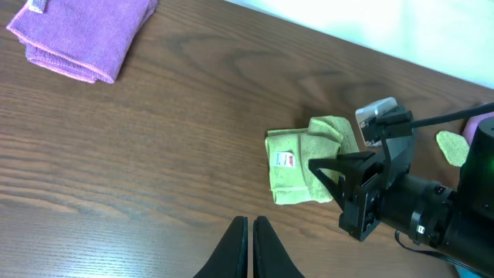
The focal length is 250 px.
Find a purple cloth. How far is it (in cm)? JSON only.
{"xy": [76, 37], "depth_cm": 29.9}
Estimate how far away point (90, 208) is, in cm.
31.1
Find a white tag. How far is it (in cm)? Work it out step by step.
Location: (283, 157)
Opposite edges: (275, 159), (294, 159)
Apparent size = 294 - 275 = 19 px
True size: about 2.8 cm
Distance from the camera = focal length * true size / apparent size = 250 * 2.8 / 19 = 36.8 cm
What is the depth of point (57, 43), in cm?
29.1
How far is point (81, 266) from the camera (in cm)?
29.9
